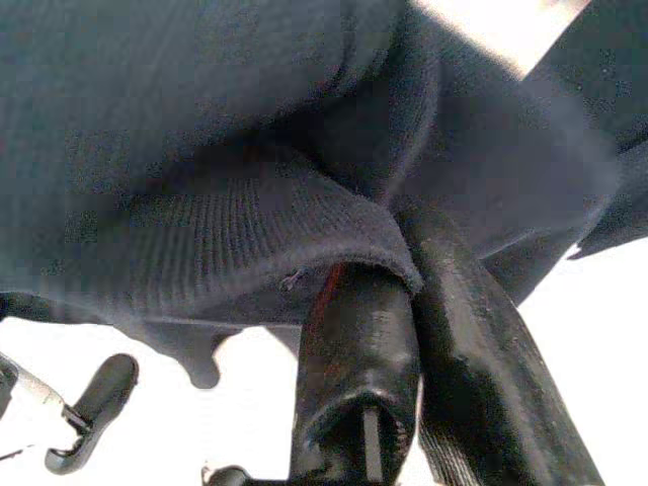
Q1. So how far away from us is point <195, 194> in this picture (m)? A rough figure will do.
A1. Approximately 0.07 metres.

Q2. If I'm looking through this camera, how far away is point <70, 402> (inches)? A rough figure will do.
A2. Approximately 25 inches.

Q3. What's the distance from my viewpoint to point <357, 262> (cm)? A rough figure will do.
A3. Approximately 6 centimetres.

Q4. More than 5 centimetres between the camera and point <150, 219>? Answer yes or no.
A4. Yes.

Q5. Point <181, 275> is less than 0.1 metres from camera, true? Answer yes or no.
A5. Yes.

